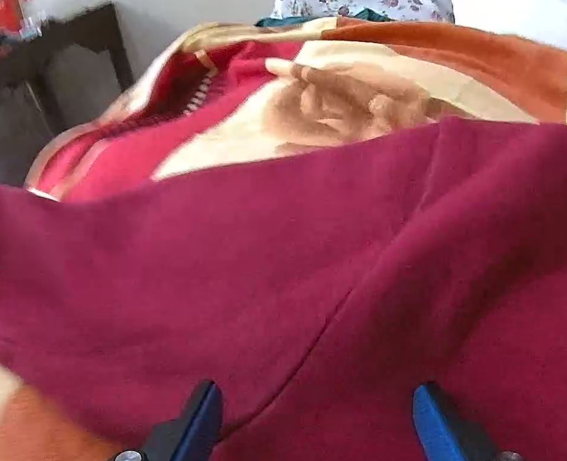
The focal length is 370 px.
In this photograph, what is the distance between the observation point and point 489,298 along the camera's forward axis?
101 mm

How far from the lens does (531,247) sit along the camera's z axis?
0.104 meters

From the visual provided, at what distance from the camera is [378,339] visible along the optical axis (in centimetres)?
10.0

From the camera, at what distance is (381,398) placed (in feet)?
0.320

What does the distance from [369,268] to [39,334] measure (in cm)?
15.8

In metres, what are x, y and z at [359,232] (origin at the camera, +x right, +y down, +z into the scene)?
(0.025, 0.000, 0.123)

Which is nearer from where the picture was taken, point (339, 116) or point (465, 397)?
point (465, 397)

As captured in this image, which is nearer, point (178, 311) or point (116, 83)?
point (178, 311)

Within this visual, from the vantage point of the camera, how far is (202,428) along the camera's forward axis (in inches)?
3.33

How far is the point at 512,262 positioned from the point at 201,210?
11.8 cm

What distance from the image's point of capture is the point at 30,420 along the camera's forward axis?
141 millimetres

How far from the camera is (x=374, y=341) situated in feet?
0.328

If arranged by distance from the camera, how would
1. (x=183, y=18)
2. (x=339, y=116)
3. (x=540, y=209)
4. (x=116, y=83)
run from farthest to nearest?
(x=116, y=83), (x=183, y=18), (x=339, y=116), (x=540, y=209)

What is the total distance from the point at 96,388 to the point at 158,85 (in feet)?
1.102

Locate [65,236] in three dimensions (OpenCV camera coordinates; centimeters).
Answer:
(-11.3, -0.1, 16.7)

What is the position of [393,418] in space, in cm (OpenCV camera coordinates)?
(3.2, 5.5, 9.5)

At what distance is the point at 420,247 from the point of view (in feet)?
0.341

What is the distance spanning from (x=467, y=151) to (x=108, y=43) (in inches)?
66.80

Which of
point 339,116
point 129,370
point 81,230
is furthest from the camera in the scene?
point 339,116

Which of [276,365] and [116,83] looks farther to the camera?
[116,83]

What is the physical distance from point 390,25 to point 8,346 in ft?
1.316

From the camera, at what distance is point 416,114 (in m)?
0.212
